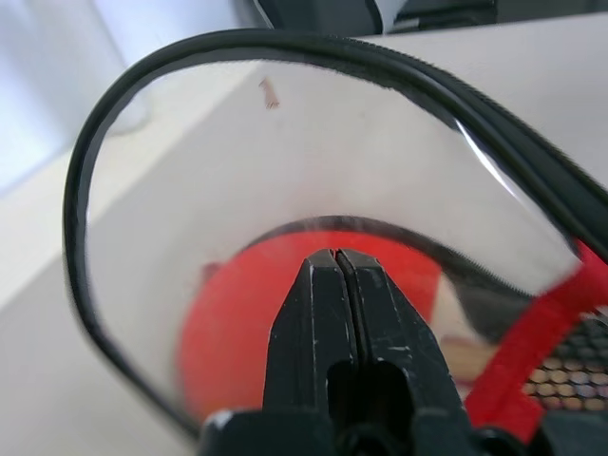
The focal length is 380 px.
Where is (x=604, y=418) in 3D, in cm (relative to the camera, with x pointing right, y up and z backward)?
(4.3, -2.7, -5.3)

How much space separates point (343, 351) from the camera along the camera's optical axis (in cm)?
6.0

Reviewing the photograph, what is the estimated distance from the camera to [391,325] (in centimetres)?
6.6

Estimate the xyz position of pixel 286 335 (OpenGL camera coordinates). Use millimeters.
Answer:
(-3, -19, -67)

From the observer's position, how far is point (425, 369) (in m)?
0.06

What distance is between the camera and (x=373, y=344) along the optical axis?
0.06 meters

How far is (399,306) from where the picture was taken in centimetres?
7.1

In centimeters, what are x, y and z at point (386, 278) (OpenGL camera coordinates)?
(1.7, -1.0, -7.7)

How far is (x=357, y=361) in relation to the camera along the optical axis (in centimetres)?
6.1

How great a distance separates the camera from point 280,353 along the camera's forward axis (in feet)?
0.21

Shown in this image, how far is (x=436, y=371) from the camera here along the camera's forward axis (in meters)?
0.06

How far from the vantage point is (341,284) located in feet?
0.24

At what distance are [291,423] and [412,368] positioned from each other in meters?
0.02

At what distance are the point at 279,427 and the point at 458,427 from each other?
0.03 meters
